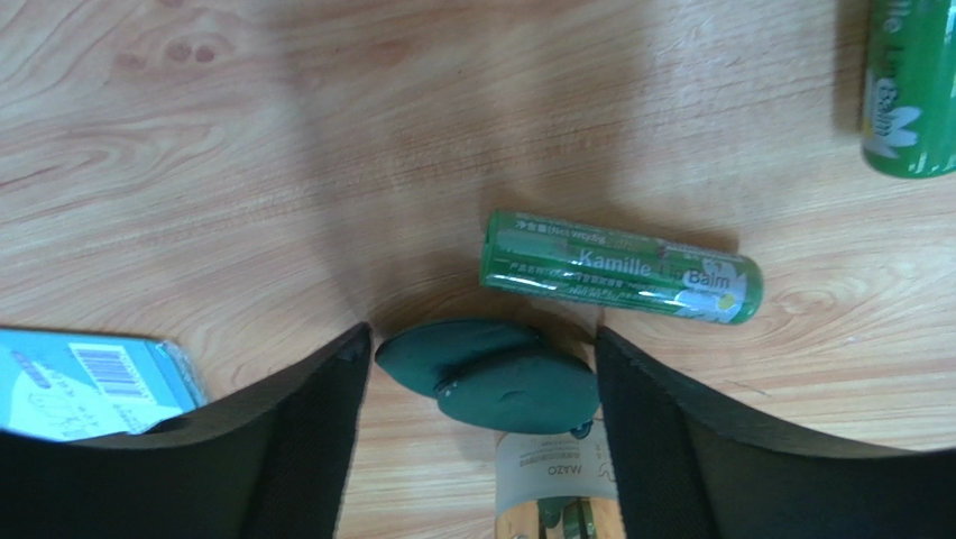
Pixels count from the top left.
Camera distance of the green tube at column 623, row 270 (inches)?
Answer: around 4.4 in
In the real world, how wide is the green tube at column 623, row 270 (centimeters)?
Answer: around 1.7 cm
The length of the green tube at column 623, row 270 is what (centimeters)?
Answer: around 6.8 cm
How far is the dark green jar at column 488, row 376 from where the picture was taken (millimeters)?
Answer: around 142 mm
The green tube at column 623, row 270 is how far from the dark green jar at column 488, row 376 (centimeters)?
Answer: around 5.3 cm
